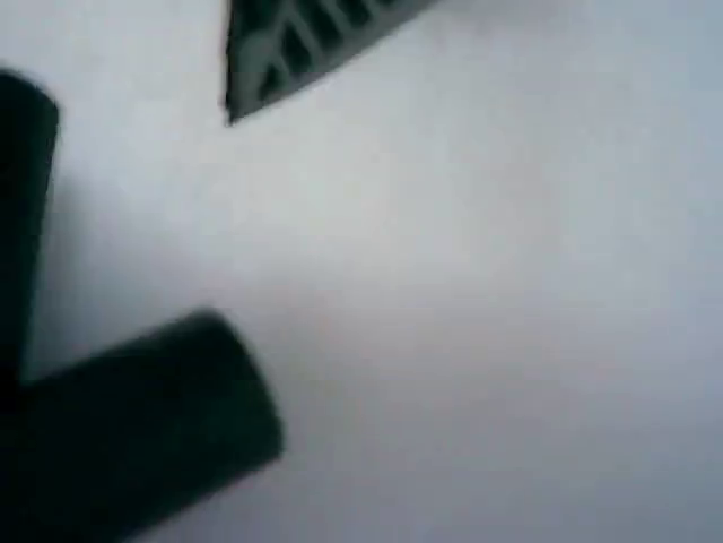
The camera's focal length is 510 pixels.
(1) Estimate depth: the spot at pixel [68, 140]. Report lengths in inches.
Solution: ~6.2in
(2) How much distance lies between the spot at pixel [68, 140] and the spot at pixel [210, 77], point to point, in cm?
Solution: ~5.0cm
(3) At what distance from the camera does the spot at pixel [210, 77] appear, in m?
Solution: ~0.149m
